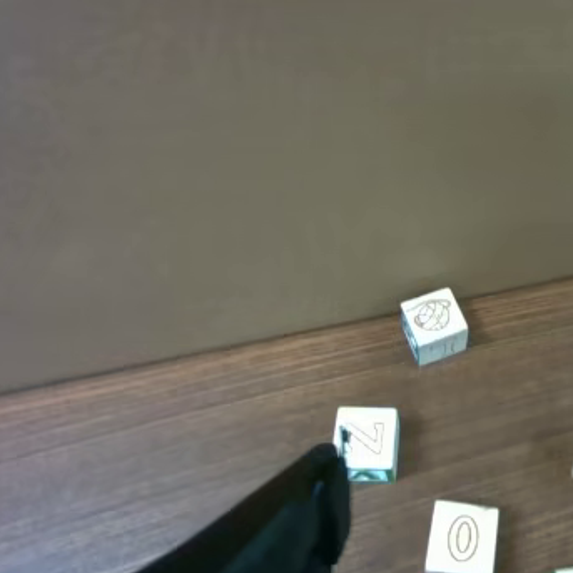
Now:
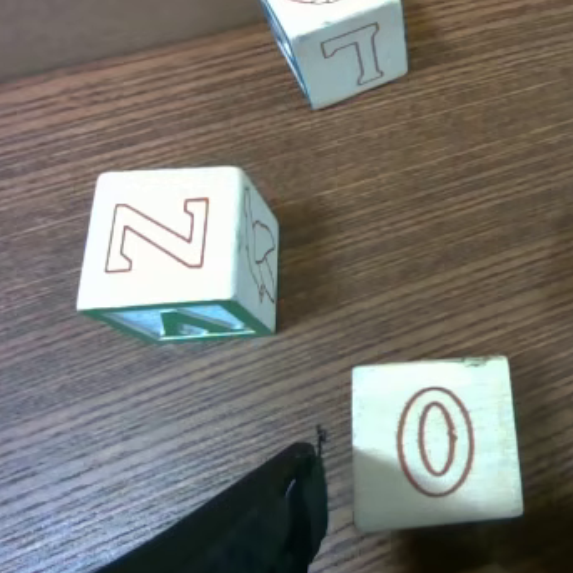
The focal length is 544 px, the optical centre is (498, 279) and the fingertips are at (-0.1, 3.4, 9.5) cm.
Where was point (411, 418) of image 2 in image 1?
[455, 527]
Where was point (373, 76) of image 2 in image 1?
[449, 352]
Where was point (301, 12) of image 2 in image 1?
[424, 334]
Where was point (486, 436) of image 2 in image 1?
[484, 540]
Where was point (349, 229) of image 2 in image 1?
[432, 431]
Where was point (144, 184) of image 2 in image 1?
[357, 414]
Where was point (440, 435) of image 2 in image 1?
[465, 536]
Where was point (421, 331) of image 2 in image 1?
[463, 487]
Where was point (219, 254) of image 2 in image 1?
[387, 449]
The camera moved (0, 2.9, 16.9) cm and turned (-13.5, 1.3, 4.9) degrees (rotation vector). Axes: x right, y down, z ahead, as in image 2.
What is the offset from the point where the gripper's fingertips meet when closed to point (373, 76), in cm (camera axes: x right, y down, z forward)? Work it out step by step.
Same point in image 1: (449, 352)
Lens distortion: small
Corrected for the turn = (449, 352) rotated by (13.5, -1.3, -4.9) degrees = (438, 228)
Parallax in y = 228 - 76 = 152 px
Pixels from centre = 228 - 279 = -51 px
Depth = (focal length * move down - pixels from centre * move ahead) / parallax = (544 * 2.9 - (-51) * 16.9) / 152 = (1577.6 - (-861.9)) / 152 = 2439.5 / 152 = 16.0 cm
Right of the camera = (x - centre x) * depth / focal length = (373 - 498) * 16.0 / 544 = -3.7 cm
Down from the camera = (y - centre y) * depth / focal length = (76 - 279) * 16.0 / 544 = -6.0 cm
From the fingertips = (right, down, depth) - fingertips = (-3.7, -6.0, 16.0) - (-0.1, 3.4, 9.5) = (-3.6, -9.4, 6.5) cm
Would the fingertips close on that exact spot? no
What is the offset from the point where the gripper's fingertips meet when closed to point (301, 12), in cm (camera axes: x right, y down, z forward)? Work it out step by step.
Same point in image 1: (424, 334)
Lens distortion: small
Corrected for the turn = (424, 334) rotated by (13.5, -1.3, -4.9) degrees = (411, 212)
Parallax in y = 212 - 12 = 200 px
Pixels from centre = 212 - 279 = -67 px
Depth = (focal length * move down - pixels from centre * move ahead) / parallax = (544 * 2.9 - (-67) * 16.9) / 200 = (1577.6 - (-1132.3)) / 200 = 2709.9 / 200 = 13.5 cm
Right of the camera = (x - centre x) * depth / focal length = (301 - 498) * 13.5 / 544 = -4.9 cm
Down from the camera = (y - centre y) * depth / focal length = (12 - 279) * 13.5 / 544 = -6.6 cm
From the fingertips = (right, down, depth) - fingertips = (-4.9, -6.6, 13.5) - (-0.1, 3.4, 9.5) = (-4.8, -10.0, 4.0) cm
Would the fingertips close on that exact spot? no
